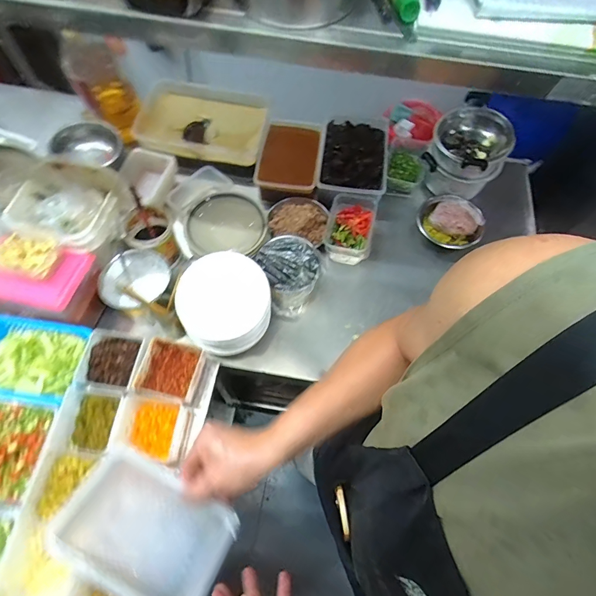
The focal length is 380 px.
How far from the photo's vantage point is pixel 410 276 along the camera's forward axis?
3.427ft

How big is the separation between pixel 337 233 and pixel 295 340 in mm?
298

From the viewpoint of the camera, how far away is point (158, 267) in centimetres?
92.4

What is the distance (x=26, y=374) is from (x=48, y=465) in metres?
0.195

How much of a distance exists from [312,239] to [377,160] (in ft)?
0.984

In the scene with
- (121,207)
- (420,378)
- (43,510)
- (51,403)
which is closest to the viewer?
(420,378)

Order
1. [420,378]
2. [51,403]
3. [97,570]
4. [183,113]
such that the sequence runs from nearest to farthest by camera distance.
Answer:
[420,378] < [97,570] < [51,403] < [183,113]

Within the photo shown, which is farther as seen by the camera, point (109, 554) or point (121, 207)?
point (121, 207)

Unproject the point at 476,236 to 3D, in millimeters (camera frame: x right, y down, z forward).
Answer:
(476, -163, 1005)

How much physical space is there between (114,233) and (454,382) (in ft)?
2.755

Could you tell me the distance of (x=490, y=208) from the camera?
39.77 inches

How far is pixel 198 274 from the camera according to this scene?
30.88 inches

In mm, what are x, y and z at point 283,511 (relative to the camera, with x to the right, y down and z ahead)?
(-56, 831, 1471)

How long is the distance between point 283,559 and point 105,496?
1185mm

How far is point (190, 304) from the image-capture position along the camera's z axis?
0.785 metres

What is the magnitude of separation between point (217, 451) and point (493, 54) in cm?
53.7

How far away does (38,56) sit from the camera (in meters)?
1.651

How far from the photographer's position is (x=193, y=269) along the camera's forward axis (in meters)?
0.777

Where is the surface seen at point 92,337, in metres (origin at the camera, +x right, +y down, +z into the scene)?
(-0.425, 0.082, 0.782)

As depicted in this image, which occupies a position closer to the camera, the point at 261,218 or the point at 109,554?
the point at 109,554

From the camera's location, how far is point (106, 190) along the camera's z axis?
34.61 inches

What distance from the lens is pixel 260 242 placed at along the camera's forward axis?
0.902 m

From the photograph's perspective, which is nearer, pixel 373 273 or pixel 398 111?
pixel 373 273
